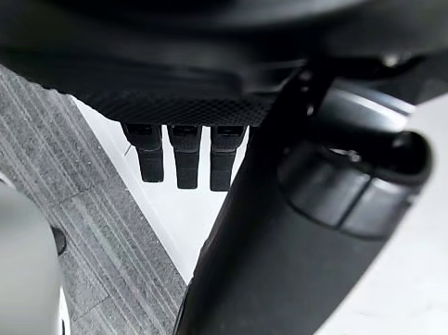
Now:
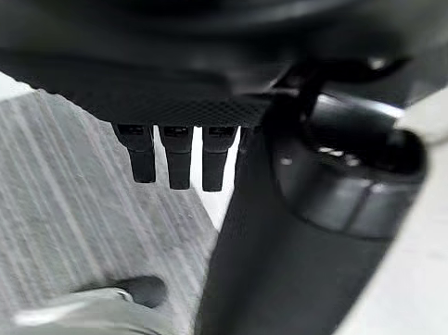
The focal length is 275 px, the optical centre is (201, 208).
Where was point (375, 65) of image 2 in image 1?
moved
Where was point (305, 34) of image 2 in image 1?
on the gripper
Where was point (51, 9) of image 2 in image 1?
on the gripper
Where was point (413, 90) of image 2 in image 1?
on the gripper
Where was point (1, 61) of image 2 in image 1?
on the gripper
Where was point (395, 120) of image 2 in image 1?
moved
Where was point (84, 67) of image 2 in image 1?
on the gripper
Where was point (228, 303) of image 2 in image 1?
on the gripper
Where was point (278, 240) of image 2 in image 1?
on the gripper
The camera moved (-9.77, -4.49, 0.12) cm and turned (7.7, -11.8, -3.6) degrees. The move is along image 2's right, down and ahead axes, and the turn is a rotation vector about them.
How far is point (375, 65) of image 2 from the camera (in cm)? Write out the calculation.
In image 1: it moved, so can't triangulate
Estimated depth ≈ 4.4 cm
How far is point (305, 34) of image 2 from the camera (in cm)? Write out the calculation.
In image 1: it moves with the camera, so can't triangulate
Estimated depth ≈ 4.1 cm
